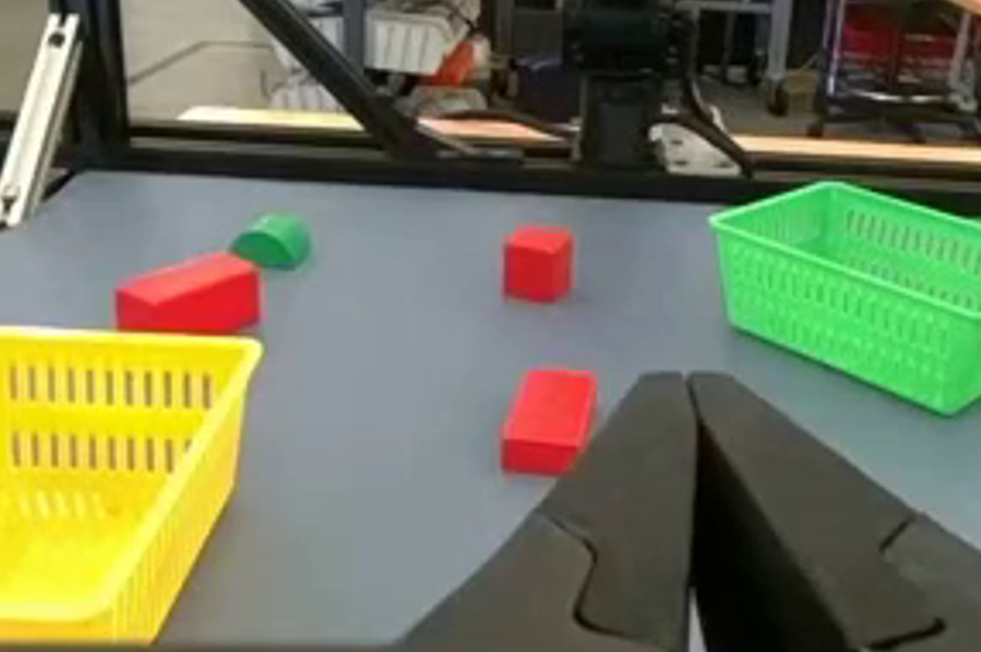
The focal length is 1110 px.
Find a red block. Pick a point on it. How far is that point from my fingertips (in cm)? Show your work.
Where the fingertips would meet: pixel (684, 412), depth: about 10.9 cm
Red block: pixel (200, 300), depth: about 50.3 cm
Forward = object depth - fingertip depth = 50.3 - 10.9 = 39.4 cm
Right of the fingertips: about -18.2 cm
Down from the fingertips: about 1.6 cm
Total distance = sqrt(forward^2 + right^2 + down^2) = sqrt(39.4^2 + (-18.2)^2 + 1.6^2) = 43.4 cm
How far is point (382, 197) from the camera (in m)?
0.723
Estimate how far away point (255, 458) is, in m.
0.422
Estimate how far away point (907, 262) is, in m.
0.583
